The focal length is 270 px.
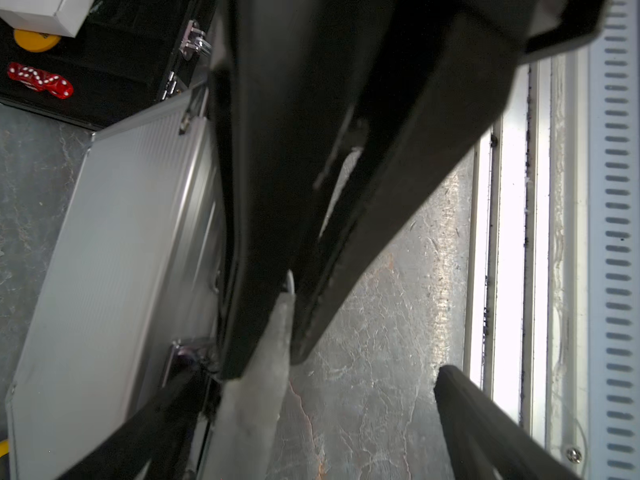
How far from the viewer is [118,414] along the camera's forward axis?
0.10m

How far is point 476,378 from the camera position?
0.22 meters

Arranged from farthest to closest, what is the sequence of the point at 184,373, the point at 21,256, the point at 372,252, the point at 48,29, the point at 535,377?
1. the point at 21,256
2. the point at 48,29
3. the point at 535,377
4. the point at 184,373
5. the point at 372,252

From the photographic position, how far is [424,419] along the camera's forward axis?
22.1 cm

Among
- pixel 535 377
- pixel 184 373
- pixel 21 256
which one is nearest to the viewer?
pixel 184 373

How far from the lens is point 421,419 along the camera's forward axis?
0.726 feet

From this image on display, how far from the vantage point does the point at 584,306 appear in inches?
8.62

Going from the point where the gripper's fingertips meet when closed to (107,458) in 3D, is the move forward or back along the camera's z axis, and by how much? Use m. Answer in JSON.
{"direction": "back", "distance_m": 0.035}

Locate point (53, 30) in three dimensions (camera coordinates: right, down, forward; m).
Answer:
(-0.258, -0.190, 0.250)

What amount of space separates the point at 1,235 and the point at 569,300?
54.3cm

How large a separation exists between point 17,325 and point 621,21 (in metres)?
0.63

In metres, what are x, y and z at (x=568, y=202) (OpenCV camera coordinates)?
(0.209, -0.030, 0.229)

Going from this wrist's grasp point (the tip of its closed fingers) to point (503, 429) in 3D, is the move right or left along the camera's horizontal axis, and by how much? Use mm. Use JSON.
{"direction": "right", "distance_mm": 44}

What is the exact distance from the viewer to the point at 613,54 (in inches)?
9.29

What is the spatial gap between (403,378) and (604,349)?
0.511 feet

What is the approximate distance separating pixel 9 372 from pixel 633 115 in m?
0.61

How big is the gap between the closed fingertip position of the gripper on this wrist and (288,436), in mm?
172

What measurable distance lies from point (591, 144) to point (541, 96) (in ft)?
0.18

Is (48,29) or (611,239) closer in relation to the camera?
(611,239)

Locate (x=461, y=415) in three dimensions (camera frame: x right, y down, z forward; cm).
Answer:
(4.0, 4.6, 7.7)

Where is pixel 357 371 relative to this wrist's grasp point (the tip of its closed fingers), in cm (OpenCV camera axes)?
(3.3, 5.5, 13.3)

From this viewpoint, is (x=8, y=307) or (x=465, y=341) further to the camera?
(x=8, y=307)

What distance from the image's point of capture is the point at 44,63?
266 mm

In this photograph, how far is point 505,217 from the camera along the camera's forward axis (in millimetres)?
232

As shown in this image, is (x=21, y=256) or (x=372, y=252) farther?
(x=21, y=256)

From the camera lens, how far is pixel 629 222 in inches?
8.74
